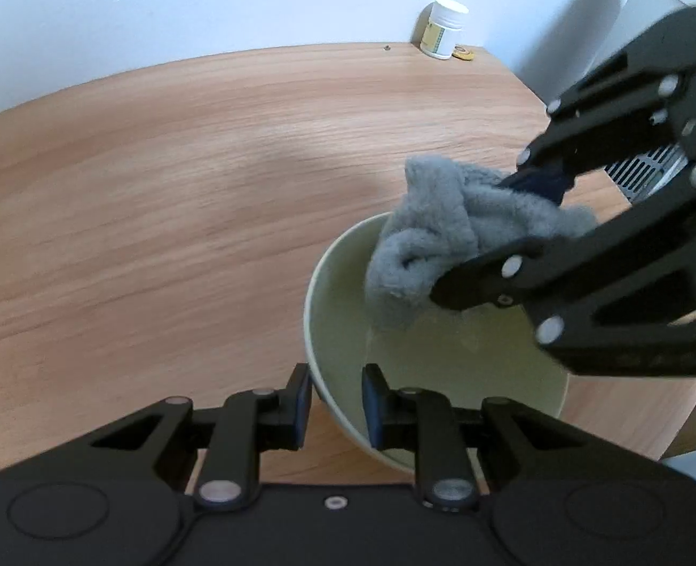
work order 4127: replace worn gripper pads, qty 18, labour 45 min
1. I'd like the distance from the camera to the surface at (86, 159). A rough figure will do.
249 millimetres
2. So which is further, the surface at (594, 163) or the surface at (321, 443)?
the surface at (321, 443)
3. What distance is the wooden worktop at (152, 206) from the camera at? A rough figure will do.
242 millimetres
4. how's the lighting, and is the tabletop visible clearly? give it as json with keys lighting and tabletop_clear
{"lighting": "bright enough to see everything", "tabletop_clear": true}
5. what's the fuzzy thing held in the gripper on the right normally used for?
wiping or drying things
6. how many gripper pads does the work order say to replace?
18 pads
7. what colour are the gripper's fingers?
black
